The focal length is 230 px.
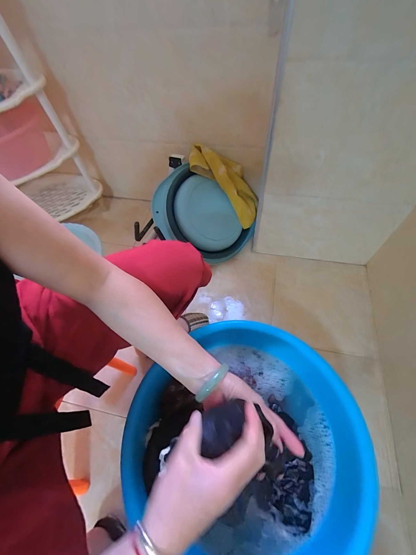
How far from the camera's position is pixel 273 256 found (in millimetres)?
895

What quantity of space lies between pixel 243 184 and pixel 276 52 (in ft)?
1.286

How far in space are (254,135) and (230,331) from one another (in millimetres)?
643

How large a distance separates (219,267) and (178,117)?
1.726 ft

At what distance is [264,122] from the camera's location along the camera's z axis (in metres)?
0.711

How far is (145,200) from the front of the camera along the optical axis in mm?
1103

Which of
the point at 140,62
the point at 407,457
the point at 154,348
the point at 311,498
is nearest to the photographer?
the point at 154,348

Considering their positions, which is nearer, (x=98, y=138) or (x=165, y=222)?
(x=165, y=222)

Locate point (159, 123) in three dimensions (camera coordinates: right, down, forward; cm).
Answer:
(-16.7, -53.4, 81.0)

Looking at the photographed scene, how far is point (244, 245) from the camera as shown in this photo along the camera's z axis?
2.920 feet

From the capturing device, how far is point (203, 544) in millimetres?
460

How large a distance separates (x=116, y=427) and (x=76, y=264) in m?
0.580

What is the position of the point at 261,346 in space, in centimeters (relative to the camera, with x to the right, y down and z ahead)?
(14.6, 19.0, 64.0)

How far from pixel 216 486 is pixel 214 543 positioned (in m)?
0.398

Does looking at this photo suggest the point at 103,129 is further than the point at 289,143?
Yes

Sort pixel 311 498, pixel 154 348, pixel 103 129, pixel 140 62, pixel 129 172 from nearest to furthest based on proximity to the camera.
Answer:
pixel 154 348, pixel 311 498, pixel 140 62, pixel 103 129, pixel 129 172

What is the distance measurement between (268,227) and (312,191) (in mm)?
176

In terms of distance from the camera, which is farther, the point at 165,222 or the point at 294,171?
the point at 165,222

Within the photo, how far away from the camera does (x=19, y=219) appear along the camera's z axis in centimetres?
20.8

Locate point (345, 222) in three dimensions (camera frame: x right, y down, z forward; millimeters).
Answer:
(413, -166, 703)

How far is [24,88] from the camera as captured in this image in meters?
0.684

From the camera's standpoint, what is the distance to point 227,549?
462mm

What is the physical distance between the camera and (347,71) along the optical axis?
41.6 cm
